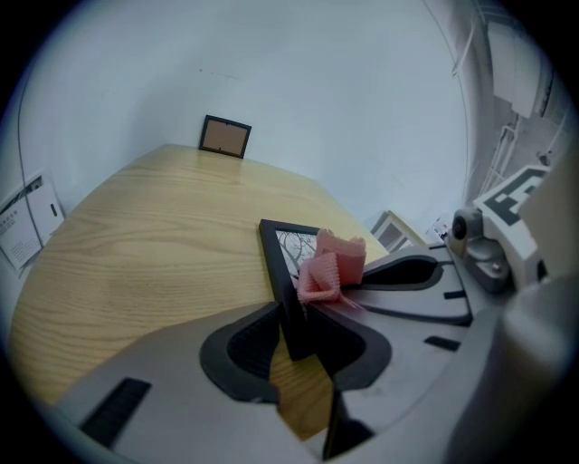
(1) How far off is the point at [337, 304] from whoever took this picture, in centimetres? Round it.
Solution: 10 cm
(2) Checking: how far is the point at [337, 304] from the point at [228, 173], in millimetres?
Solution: 317 mm
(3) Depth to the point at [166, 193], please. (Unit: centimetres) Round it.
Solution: 15 cm
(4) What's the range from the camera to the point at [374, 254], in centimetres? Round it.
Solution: 27 cm
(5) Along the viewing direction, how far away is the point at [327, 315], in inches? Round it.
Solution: 3 in
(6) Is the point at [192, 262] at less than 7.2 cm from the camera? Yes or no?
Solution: no
